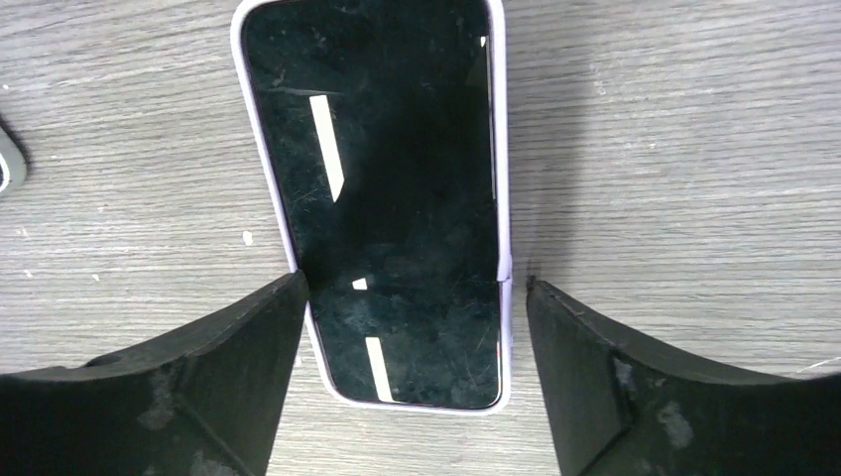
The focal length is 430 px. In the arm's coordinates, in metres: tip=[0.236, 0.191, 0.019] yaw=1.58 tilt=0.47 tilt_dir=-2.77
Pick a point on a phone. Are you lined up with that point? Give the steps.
Phone: pixel (372, 76)
Where the gripper would land: (414, 288)
Gap right in the picture ≈ -0.011 m
Gap up in the picture ≈ 0.069 m
Picture right, in the arm's axes = (cos(yaw), sin(yaw)) = (cos(1.58), sin(1.58)) = (-0.009, 1.000)
Picture up, in the arm's axes = (-sin(yaw), cos(yaw)) = (-1.000, -0.009)
Move = gap right × picture right + gap up × picture up = -0.011 × (-0.009, 1.000) + 0.069 × (-1.000, -0.009) = (-0.069, -0.012) m
Goal = tip + move = (0.236, 0.191) + (-0.069, -0.012) = (0.167, 0.179) m
Distance to move = √((-0.069)² + (-0.012)²) = 0.070 m
Lined up (within 0.02 m)? 0.070 ≥ 0.02, so no
